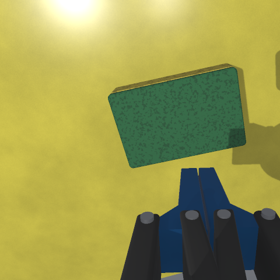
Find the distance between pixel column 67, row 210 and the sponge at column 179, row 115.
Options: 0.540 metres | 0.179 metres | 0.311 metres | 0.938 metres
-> 0.179 metres
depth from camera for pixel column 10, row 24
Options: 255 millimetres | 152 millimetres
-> 255 millimetres
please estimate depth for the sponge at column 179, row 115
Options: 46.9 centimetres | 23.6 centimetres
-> 23.6 centimetres
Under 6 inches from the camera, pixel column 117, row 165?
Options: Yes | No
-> No
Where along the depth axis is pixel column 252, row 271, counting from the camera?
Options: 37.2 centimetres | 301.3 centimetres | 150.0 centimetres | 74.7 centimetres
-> 150.0 centimetres
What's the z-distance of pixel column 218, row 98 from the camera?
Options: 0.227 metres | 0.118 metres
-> 0.227 metres
